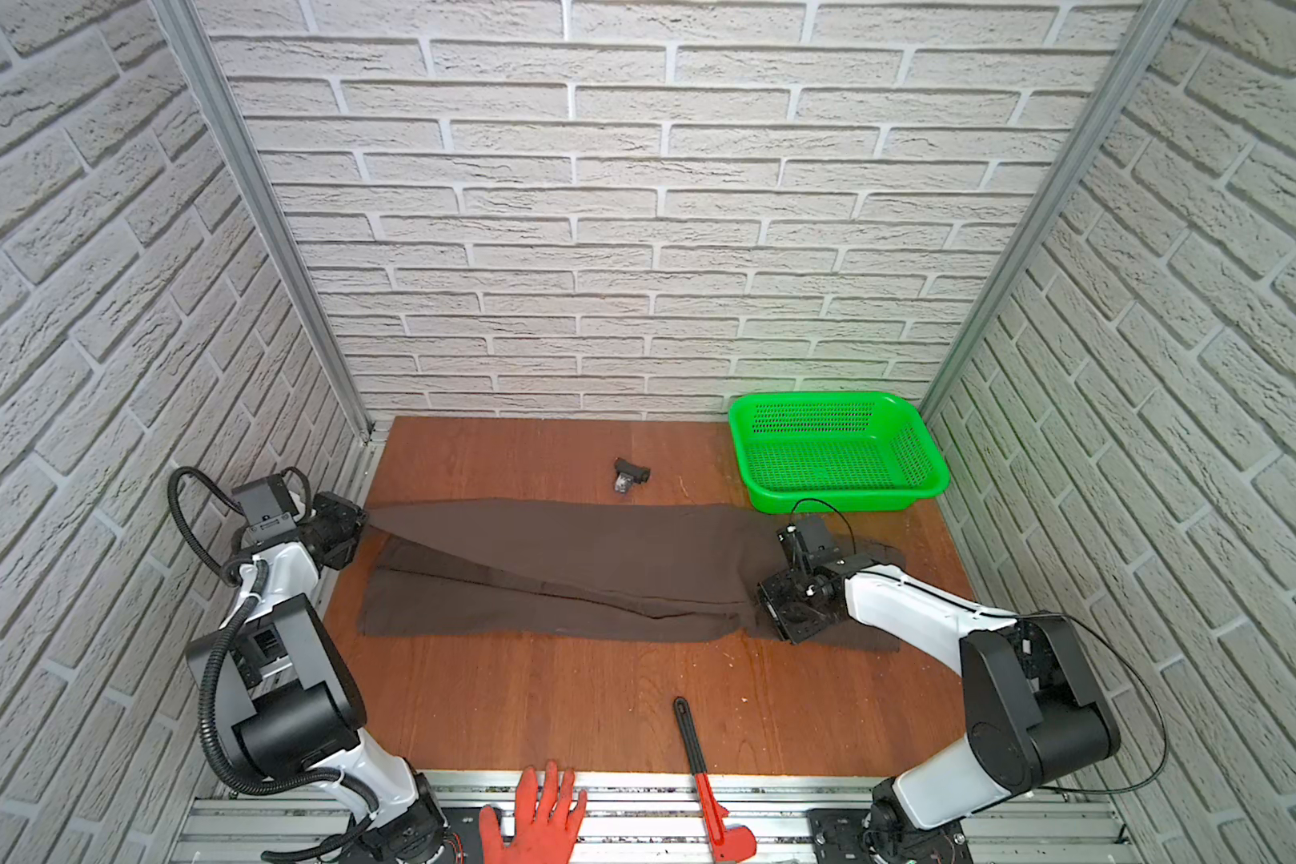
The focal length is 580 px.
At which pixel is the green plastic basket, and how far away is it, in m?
(862, 451), 1.219 m
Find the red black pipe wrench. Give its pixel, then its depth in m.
(728, 845), 0.743 m
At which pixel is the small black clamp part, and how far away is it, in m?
(626, 474), 1.137 m
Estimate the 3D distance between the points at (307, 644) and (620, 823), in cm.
52.0
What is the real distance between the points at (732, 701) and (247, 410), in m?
0.858
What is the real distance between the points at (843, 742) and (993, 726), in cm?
40.3
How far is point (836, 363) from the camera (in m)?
1.177
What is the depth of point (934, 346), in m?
1.139
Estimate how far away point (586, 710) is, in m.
0.867
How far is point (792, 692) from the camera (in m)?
0.892
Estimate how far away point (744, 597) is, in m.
0.951
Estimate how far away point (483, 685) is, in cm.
88.7
